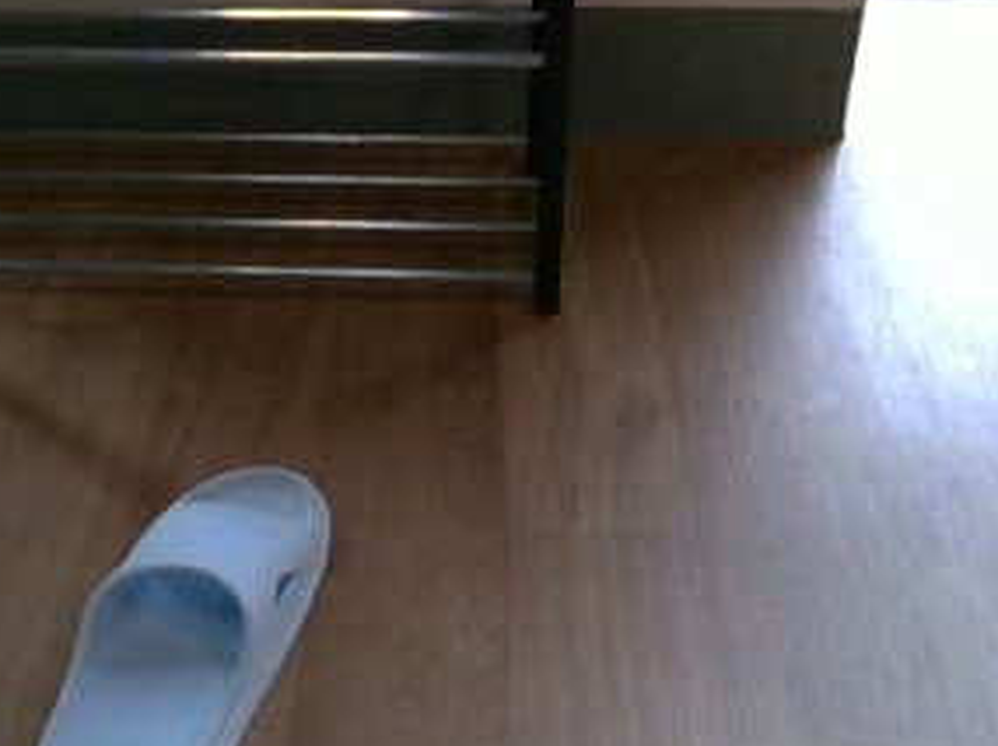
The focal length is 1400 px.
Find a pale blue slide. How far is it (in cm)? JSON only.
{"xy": [194, 625], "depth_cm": 71.8}
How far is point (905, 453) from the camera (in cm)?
84.9
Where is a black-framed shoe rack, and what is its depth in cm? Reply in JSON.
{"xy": [316, 194], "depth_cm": 110.8}
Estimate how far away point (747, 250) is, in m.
1.032
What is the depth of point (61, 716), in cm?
67.5
